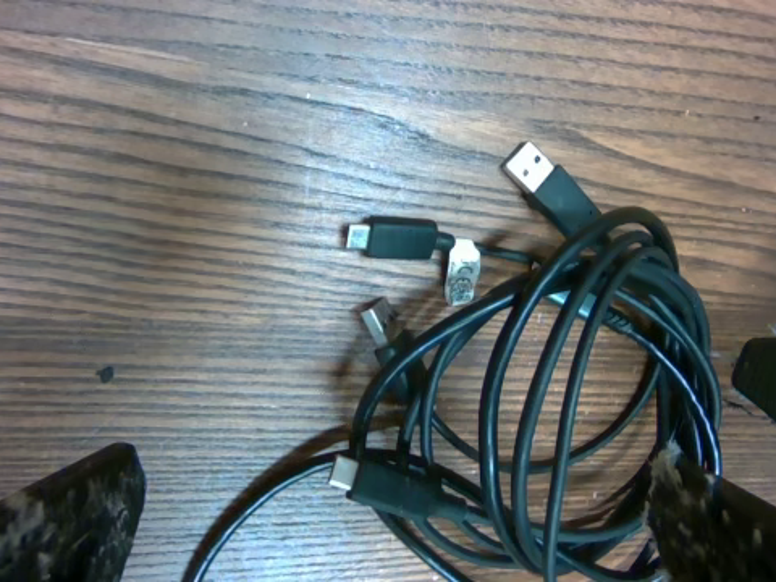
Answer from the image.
Operator: Using the flat USB plug at (548, 178) as the anchor, say whether the smaller black plug at (390, 240) is right or left of it in the image. Answer in JSON.
Robot: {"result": "left"}
Operator: Compared with the gripper, is the small white tag at (463, 269) farther left? Answer in JSON.
Robot: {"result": false}
Operator: what vertical direction in the picture gets the gripper away from the flat USB plug at (548, 178), down or up? Answer in JSON.
Robot: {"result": "down"}
Operator: To place the flat USB plug at (548, 178) at the small white tag at (463, 269), would a person move it down or up in the picture? Answer in JSON.
Robot: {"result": "down"}
